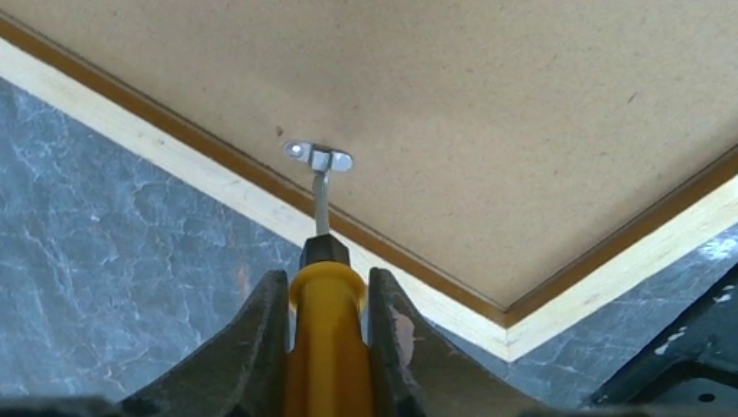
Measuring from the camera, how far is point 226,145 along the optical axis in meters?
0.21

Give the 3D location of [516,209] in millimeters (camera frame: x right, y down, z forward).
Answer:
(49, 0, 210)

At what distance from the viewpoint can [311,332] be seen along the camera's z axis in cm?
11.4

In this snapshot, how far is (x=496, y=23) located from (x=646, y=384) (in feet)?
0.60

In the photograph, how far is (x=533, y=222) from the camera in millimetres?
213

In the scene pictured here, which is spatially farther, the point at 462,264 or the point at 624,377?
the point at 624,377

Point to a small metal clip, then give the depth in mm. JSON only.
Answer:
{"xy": [319, 156], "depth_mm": 205}

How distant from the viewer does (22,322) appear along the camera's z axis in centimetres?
31.2

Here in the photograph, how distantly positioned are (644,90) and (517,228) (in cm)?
6.1

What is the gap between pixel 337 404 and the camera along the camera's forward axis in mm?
100

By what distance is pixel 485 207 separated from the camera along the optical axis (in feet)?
0.69

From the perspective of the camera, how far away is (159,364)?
320 mm

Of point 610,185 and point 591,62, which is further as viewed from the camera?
point 610,185

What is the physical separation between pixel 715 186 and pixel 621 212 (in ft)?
0.09

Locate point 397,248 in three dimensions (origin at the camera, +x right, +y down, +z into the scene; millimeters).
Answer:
(10, 15, 228)

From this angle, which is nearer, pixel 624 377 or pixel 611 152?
pixel 611 152

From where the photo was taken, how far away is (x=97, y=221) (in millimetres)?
255
